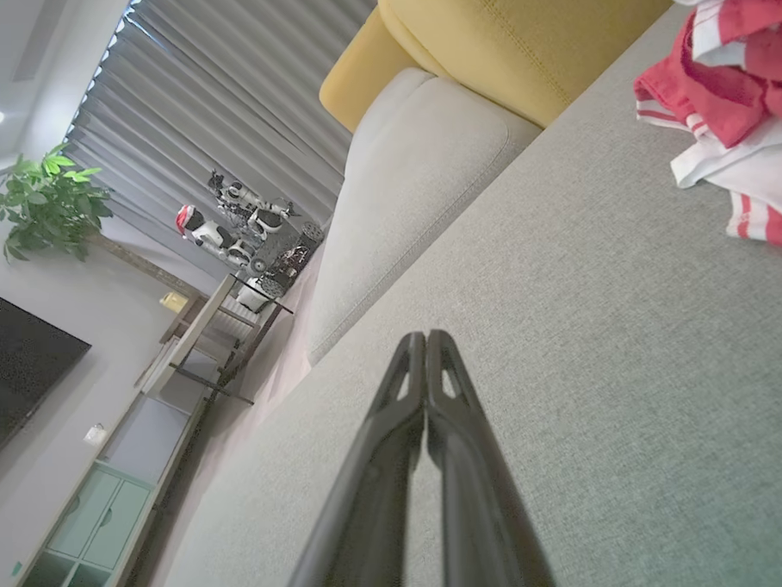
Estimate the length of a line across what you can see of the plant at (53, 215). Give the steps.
Real size: about 66.4 cm
Opposite edges: (37, 160), (65, 253)
Size in the image = sqrt((65 - 37)^2 + (253 - 160)^2) = 97 px
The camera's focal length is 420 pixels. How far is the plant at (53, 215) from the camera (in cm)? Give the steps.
Depth = focal length * real size / size in the image = 420 * 66.4 / 97 = 287.5 cm
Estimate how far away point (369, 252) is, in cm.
71.9
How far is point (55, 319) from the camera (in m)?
2.712
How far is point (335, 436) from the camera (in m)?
0.361
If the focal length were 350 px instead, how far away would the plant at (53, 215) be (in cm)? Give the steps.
Depth = focal length * real size / size in the image = 350 * 66.4 / 97 = 239.6 cm
